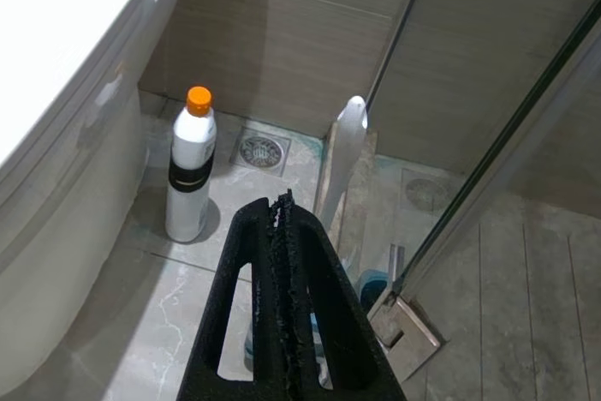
what depth is the white bottle at (191, 168) at
Report lengths in cm. Use a full sentence.

The z-distance from the camera to the white bottle at (191, 168) is 75.4 centimetres.

width check, the white bottle at (191, 168) vs 12 centimetres: is it wider

no

